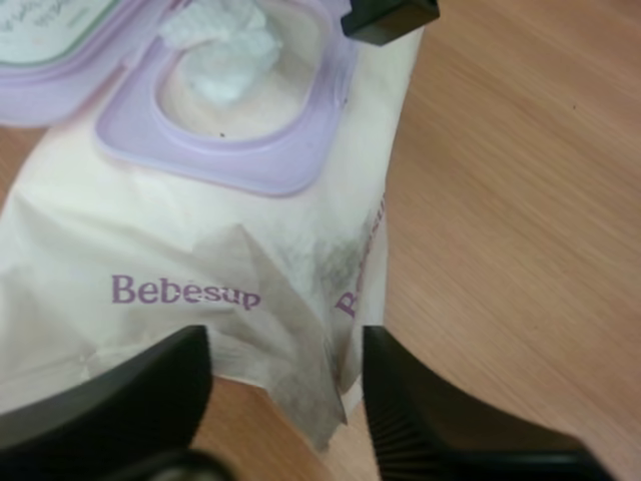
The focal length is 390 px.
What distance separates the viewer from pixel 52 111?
0.119 m

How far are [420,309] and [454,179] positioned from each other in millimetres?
84

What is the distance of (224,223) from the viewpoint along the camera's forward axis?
0.108 metres

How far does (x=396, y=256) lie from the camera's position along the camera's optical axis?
0.635 feet

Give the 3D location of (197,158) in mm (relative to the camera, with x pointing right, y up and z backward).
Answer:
(-36, 23, -109)

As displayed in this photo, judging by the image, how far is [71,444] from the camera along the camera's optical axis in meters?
0.060

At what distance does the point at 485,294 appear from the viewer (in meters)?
0.192

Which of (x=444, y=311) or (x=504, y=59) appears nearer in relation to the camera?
(x=444, y=311)

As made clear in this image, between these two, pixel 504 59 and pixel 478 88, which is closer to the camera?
pixel 478 88

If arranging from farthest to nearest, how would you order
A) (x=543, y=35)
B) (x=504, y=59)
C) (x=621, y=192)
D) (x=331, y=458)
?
(x=543, y=35) > (x=504, y=59) > (x=621, y=192) > (x=331, y=458)

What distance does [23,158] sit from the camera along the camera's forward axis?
184mm

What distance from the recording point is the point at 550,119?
267 millimetres

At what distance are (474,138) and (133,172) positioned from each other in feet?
0.668

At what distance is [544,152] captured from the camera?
0.250 m

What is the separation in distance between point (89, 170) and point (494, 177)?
0.207m

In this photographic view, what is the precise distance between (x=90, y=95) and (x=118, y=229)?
0.048m

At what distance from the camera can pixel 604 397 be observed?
17.7cm

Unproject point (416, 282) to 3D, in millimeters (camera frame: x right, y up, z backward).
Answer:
(43, -20, -189)

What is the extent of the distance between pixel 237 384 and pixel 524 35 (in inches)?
13.30

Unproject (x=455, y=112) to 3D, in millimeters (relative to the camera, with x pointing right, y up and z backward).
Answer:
(83, 83, -253)

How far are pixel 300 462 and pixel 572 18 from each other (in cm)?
41.2

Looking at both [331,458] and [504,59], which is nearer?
[331,458]

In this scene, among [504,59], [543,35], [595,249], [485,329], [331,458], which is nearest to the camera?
[331,458]
